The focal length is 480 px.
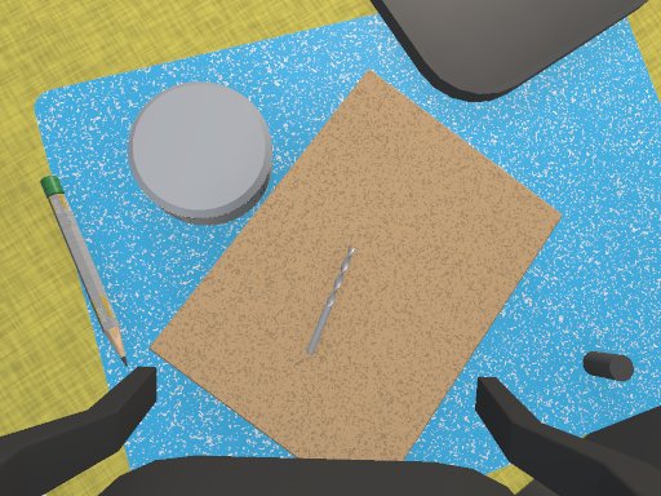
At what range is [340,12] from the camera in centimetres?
34.4

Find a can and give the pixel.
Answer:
[202,153]

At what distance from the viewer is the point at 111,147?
1.027 feet

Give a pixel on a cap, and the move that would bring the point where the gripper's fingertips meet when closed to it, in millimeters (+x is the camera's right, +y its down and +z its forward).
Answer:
[608, 366], offset (182, 28, 146)

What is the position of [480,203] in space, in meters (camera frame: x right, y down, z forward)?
(0.088, -0.026, 0.279)

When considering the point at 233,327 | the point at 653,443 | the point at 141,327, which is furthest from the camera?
the point at 653,443

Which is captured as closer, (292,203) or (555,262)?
(292,203)

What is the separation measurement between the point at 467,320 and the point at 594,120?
19.9 centimetres

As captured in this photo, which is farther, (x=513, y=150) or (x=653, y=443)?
(x=653, y=443)

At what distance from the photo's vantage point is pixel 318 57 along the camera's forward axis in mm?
337

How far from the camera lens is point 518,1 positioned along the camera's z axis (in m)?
0.357

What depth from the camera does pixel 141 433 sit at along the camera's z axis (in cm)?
29.3

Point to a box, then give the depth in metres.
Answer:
[390, 297], 0.266 metres

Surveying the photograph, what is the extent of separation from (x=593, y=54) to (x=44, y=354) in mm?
435

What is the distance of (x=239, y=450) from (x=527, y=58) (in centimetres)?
33.7

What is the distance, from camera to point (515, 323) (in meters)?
0.329

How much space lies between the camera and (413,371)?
26.2 cm

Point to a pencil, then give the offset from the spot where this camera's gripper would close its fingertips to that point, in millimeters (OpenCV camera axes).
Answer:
[83,262], offset (-147, -38, 134)

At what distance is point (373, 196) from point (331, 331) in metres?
0.079

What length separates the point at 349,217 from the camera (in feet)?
0.882

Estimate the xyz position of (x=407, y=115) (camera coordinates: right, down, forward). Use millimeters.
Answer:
(45, -78, 280)
